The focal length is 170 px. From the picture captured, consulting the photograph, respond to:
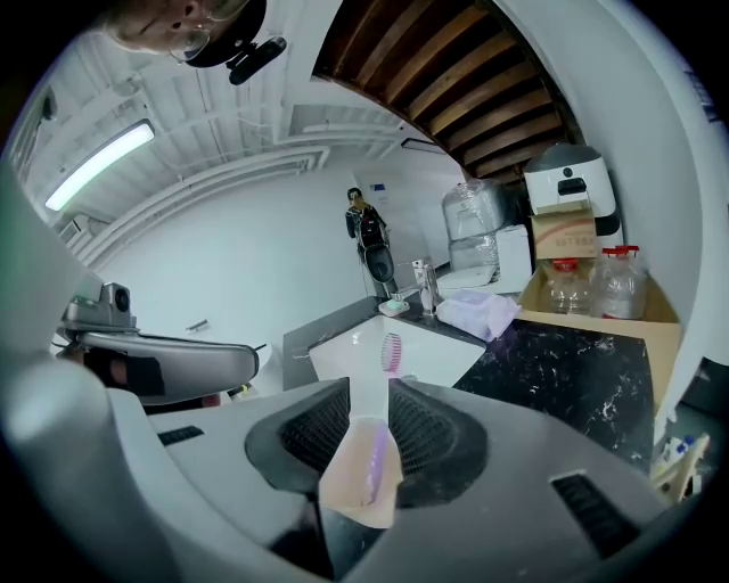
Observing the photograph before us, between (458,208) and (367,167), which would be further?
(367,167)

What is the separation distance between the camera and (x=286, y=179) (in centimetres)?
200.9

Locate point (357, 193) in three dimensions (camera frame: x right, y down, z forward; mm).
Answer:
(-117, -1208, 1920)

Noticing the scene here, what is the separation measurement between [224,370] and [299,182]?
270.3cm

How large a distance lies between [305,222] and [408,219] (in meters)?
1.788

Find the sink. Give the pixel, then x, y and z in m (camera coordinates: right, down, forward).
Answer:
(444,354), at (0.186, 0.149, 0.375)

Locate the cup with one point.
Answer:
(362, 473)

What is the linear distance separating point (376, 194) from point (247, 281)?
7.707 ft

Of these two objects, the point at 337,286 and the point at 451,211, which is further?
the point at 337,286

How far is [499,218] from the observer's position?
1053 mm

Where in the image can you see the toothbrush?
(390,352)

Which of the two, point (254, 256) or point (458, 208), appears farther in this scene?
point (254, 256)

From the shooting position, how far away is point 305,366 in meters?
0.452

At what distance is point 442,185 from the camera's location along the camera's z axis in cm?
320.5

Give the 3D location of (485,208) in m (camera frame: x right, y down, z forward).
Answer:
(0.908, -0.635, 1.081)

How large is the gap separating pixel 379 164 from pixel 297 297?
2613 millimetres

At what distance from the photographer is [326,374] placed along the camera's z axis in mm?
413

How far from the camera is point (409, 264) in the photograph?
302.1 cm

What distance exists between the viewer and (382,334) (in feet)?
2.078

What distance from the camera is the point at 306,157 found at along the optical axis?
70.84 inches
